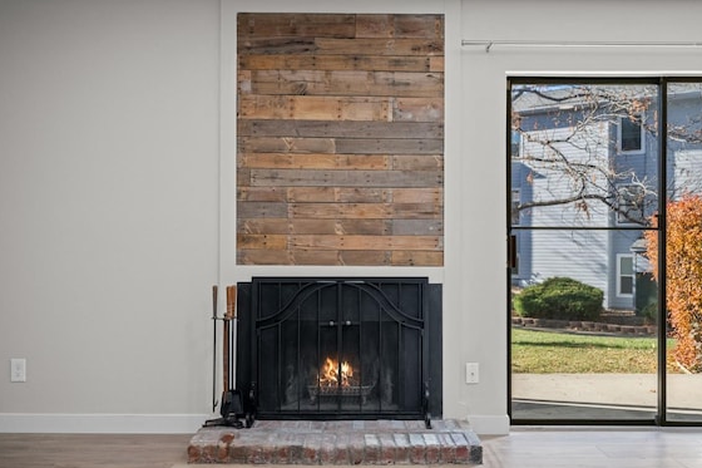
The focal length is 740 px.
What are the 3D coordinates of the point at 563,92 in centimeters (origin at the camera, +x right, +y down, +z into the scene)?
(125, -84, 436)

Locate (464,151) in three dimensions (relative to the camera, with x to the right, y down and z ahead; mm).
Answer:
(648, -473, 4229)

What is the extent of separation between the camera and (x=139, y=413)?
4.22 metres

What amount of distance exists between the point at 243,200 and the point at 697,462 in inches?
107

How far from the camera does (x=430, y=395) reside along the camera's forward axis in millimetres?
4170

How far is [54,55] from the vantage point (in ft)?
13.9

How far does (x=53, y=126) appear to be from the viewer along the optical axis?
4242mm

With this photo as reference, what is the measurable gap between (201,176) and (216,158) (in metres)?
0.13

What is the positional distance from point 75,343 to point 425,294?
79.2 inches

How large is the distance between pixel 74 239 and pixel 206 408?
4.02 feet

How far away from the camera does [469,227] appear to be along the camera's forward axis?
4.23m

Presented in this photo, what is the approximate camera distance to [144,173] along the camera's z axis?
4.23 metres

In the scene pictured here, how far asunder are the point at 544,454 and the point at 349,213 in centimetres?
165

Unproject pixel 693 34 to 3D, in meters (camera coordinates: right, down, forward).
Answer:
(1.96, -1.14, 4.22)

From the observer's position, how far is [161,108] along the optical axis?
4.24 m

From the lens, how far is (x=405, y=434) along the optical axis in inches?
150

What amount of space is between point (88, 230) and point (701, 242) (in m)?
3.56

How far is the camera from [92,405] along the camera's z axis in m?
4.23
